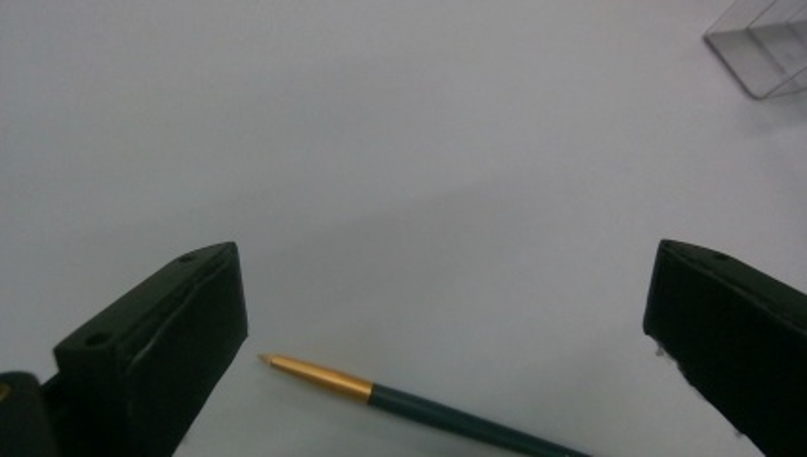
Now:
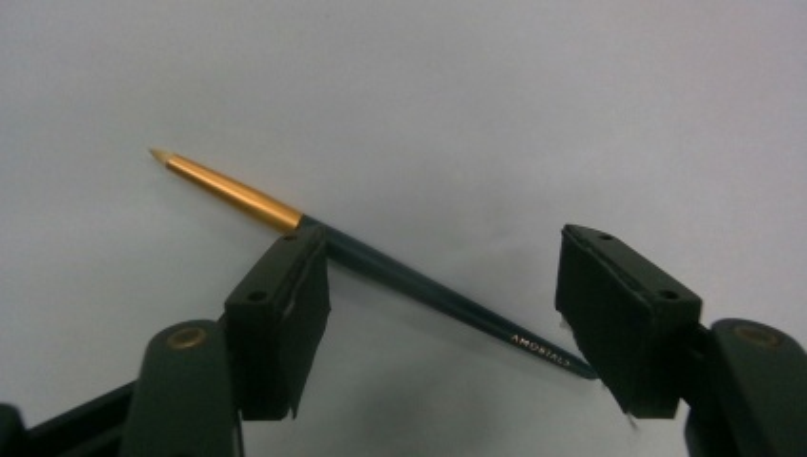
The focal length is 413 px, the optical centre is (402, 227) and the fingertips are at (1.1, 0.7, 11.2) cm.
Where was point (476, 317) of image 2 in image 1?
[530, 446]
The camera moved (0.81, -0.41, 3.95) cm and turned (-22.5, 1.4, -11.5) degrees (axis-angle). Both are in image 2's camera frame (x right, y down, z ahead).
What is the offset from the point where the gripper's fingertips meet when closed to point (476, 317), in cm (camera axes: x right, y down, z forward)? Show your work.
Same point in image 1: (530, 446)
Lens distortion: small
Corrected for the turn = (530, 446) rotated by (22.5, -1.4, 11.5) degrees = (479, 283)
Parallax in y = 283 - 317 = -34 px
Pixels from centre = 283 - 227 = 56 px
Depth = (focal length * move down - pixels from centre * move ahead) / parallax = (413 * (-0.41) - 56 * 3.95) / (-34) = (-169.33 - 221.2) / (-34) = -390.53 / (-34) = 11.5 cm
Right of the camera = (x - centre x) * depth / focal length = (476 - 402) * 11.5 / 413 = 2.1 cm
Down from the camera = (y - centre y) * depth / focal length = (317 - 227) * 11.5 / 413 = 2.5 cm
From the fingertips = (right, down, depth) - fingertips = (2.1, 2.5, 11.5) - (1.1, 0.7, 11.2) = (1.0, 1.8, 0.3) cm
Would the fingertips close on that exact spot? no
